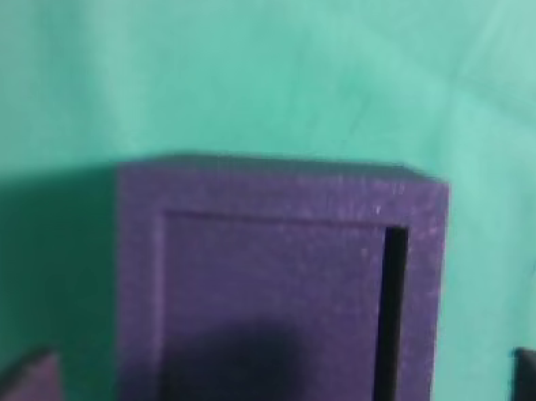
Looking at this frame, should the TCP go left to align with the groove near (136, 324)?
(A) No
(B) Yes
B
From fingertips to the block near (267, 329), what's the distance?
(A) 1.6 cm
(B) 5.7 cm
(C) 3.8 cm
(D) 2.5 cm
B
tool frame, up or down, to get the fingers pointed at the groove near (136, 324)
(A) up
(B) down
B
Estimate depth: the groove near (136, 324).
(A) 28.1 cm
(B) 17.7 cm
B
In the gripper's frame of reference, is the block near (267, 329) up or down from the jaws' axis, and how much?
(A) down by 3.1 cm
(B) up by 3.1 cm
A
